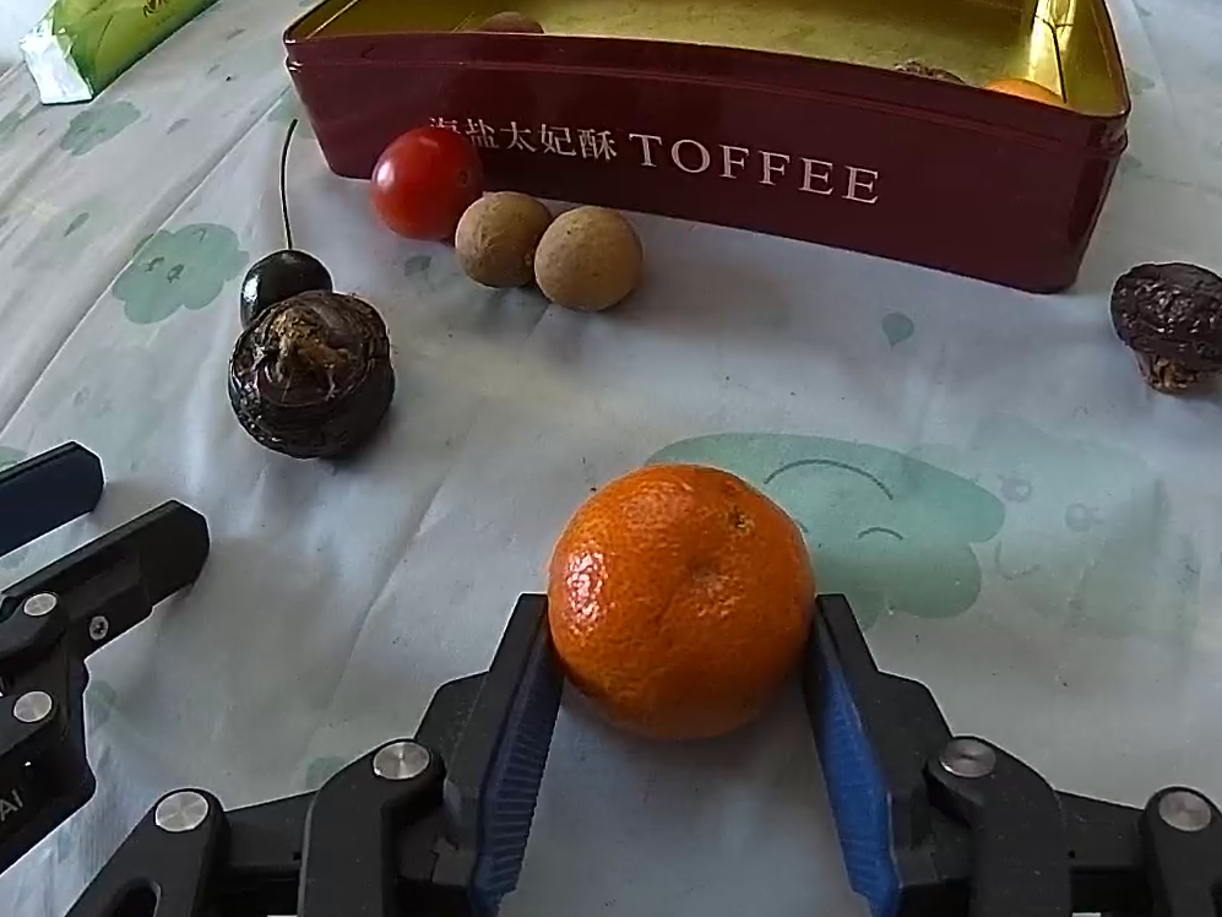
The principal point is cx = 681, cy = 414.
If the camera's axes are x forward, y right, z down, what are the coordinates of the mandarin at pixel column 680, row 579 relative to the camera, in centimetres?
(10.2, 0.0, 2.1)
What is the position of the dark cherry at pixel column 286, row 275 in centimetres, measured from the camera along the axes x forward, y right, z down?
(16.3, -9.5, -3.6)
